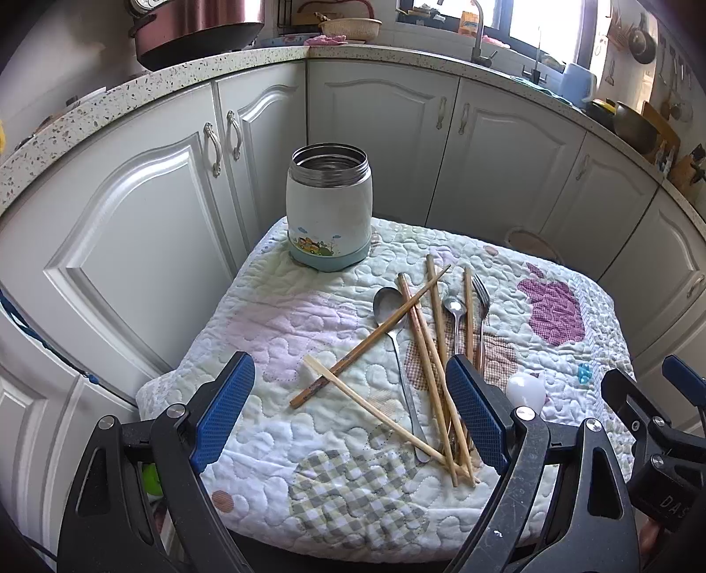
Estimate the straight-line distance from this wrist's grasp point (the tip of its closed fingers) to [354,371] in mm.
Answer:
124

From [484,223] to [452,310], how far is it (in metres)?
0.783

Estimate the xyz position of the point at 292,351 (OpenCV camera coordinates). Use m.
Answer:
(-0.055, 0.061, 0.257)

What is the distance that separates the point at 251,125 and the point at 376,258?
1.415 feet

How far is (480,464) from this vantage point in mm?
187

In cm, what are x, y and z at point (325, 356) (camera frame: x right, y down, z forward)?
(-2.2, 6.5, 25.5)

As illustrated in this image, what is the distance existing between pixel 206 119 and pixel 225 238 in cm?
25.9

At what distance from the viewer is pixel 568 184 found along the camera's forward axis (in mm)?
666

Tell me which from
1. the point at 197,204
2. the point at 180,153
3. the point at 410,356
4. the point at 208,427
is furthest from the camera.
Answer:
the point at 197,204

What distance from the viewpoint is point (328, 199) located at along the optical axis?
0.838 feet

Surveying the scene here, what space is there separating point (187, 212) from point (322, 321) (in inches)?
12.48

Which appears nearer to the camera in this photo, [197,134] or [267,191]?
[197,134]

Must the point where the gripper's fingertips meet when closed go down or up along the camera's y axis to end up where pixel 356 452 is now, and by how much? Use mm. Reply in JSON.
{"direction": "down", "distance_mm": 102}

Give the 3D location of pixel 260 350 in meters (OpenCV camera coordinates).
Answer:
(-0.087, 0.061, 0.253)

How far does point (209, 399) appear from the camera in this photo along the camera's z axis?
0.077 m

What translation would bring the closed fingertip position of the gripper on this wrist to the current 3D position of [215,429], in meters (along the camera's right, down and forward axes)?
(-0.044, 0.012, -0.057)

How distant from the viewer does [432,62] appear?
0.523 m

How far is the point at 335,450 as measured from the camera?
0.198 meters

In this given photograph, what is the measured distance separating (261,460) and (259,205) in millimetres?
609

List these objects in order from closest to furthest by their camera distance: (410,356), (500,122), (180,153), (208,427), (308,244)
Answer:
1. (208,427)
2. (410,356)
3. (308,244)
4. (180,153)
5. (500,122)

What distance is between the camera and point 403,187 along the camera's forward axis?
0.897 metres

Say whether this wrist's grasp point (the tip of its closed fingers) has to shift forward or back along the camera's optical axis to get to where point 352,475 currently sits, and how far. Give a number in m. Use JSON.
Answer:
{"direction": "forward", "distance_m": 0.053}

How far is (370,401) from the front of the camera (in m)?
0.228

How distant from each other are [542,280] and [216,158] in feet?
1.900

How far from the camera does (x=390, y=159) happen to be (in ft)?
2.707

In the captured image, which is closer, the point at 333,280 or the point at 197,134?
the point at 333,280
